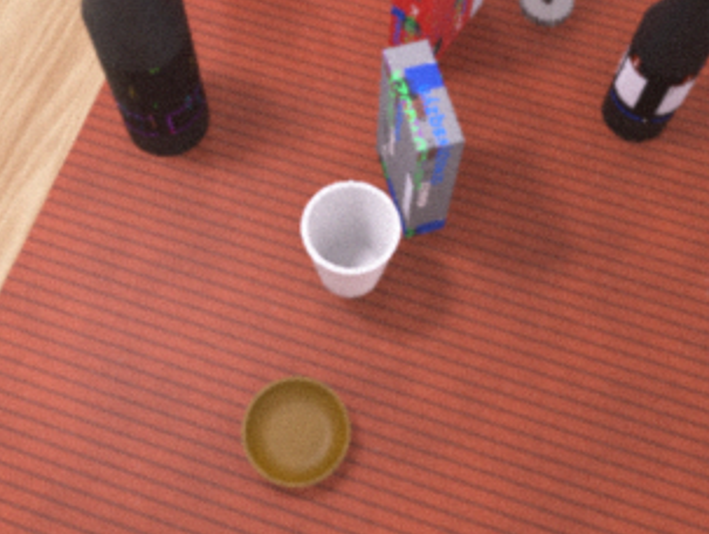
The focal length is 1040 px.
So how far away from us is pixel (x=291, y=441) in this picture?
~32.9 in.
So how far away from us is the bowl near (x=296, y=432) in this picture?
~33.0 in.
So how far away from us is pixel (x=171, y=45) in this picture?
~30.3 in.
So how far away from us is pixel (x=366, y=525) in this picture?
~32.2 in.
So how far away from us is pixel (x=675, y=90) in this picture?
~33.2 in.
